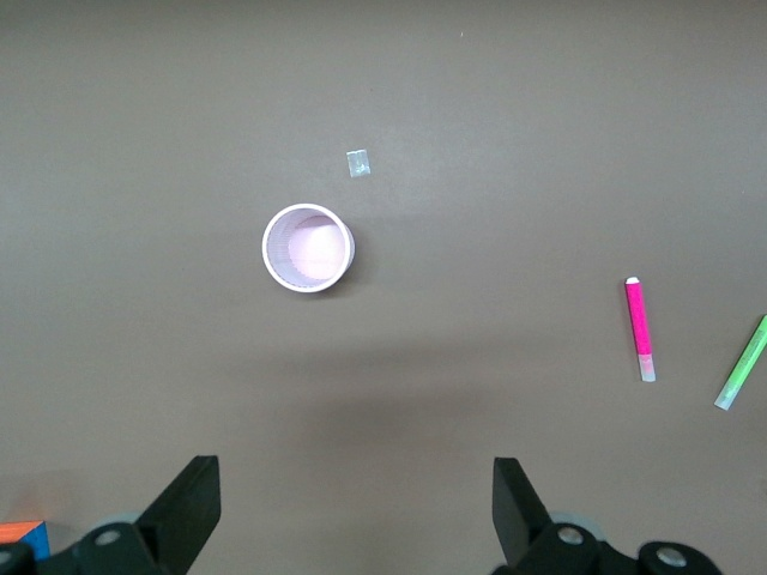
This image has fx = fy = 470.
Q1. From the wrist camera view, how far is the pink cup at pixel 308,248 from the fingertips, in centimeters? Number only.
A1. 41.1

